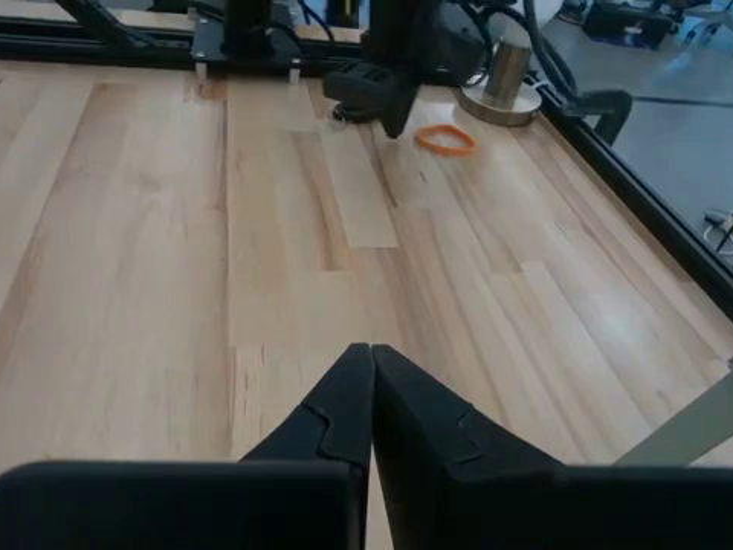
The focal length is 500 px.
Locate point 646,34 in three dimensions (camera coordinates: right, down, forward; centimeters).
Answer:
(209.0, -180.1, 383.3)

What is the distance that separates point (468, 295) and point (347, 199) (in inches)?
5.43

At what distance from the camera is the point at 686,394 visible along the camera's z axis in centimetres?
34.3

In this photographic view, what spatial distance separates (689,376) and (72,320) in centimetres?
41.4

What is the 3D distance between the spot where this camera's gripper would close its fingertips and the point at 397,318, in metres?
0.237

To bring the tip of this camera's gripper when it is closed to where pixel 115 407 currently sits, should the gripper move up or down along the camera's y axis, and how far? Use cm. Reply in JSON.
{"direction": "down", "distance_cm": 5.3}

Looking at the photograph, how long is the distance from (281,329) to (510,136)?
389mm

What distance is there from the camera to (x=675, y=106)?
3094 millimetres

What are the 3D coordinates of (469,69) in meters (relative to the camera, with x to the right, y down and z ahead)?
(0.088, -0.177, 0.433)

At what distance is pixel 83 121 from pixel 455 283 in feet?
1.241

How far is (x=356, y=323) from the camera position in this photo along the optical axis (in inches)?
13.24

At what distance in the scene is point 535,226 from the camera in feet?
1.496

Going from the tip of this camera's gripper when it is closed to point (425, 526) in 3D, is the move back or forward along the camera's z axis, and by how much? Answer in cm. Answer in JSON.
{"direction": "back", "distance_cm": 4.3}

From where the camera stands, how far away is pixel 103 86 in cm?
50.5

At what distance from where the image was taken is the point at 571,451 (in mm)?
295

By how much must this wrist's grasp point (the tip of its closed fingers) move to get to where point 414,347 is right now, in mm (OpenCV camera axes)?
(29, 29, 221)

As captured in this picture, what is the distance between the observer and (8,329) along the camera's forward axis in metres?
0.281

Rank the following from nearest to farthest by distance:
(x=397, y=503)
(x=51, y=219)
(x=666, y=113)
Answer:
1. (x=397, y=503)
2. (x=51, y=219)
3. (x=666, y=113)

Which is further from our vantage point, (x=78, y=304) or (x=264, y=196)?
(x=264, y=196)

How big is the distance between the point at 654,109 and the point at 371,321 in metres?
3.310

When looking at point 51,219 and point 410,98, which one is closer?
point 51,219

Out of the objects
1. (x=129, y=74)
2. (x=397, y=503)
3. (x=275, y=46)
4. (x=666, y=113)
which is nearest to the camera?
(x=397, y=503)

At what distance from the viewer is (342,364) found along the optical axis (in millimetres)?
92

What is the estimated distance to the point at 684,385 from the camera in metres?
0.348

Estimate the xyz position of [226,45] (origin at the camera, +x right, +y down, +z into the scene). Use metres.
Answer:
(-0.166, -0.272, 0.572)

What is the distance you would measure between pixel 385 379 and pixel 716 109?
3.896 meters

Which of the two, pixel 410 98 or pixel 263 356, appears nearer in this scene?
pixel 263 356
